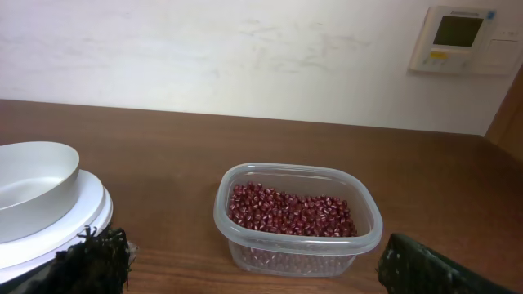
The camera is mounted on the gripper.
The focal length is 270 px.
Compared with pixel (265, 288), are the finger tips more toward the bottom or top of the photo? top
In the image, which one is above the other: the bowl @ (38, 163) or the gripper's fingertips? the bowl @ (38, 163)
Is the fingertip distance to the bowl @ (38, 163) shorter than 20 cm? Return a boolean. false
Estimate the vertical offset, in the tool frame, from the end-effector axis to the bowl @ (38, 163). down: 7.2 cm
